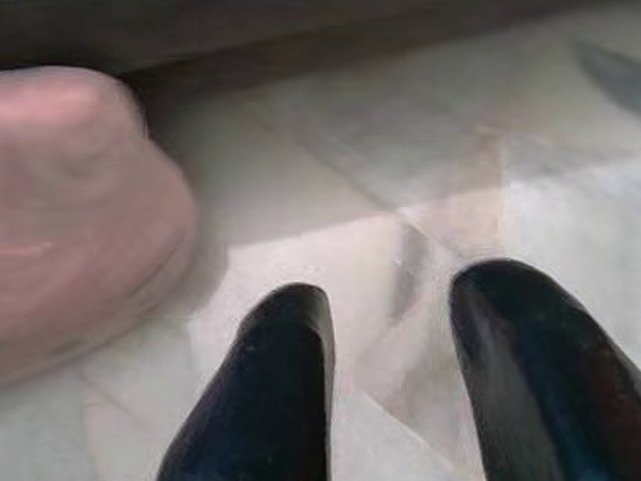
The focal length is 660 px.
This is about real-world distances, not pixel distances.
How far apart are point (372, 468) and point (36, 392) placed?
33.1cm

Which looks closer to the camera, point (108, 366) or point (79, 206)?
point (79, 206)

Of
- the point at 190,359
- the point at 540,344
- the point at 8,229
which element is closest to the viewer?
the point at 540,344

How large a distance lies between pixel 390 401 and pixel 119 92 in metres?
0.385

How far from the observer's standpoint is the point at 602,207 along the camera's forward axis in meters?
0.688

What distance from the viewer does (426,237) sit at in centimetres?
66.6

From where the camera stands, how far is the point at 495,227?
26.72 inches

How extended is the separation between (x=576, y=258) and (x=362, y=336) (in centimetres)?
23.1

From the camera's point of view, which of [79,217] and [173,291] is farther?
[173,291]

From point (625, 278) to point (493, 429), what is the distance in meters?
0.650

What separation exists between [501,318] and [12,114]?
0.308m

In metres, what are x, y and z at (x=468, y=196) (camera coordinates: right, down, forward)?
(0.152, -0.044, 0.689)

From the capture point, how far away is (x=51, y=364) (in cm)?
60.1

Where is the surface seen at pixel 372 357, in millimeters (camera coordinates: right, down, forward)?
(49, 113, 631)

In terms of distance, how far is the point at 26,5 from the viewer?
33.3 centimetres

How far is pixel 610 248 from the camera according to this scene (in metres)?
0.673

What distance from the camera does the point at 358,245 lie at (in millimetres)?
662

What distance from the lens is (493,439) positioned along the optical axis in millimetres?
80

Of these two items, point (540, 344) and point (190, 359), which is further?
point (190, 359)

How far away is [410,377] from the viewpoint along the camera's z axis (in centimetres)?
63.2

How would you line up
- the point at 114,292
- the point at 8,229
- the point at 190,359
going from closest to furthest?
the point at 8,229
the point at 114,292
the point at 190,359

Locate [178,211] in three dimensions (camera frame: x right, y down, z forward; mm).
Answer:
(-119, -24, 550)
